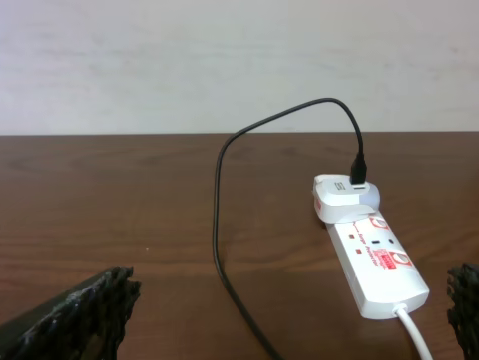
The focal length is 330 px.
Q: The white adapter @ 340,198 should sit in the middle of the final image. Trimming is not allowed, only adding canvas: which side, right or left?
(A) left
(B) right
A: B
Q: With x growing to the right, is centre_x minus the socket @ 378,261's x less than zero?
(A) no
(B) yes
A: B
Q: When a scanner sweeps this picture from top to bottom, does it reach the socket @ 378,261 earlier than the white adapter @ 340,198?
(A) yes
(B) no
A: B
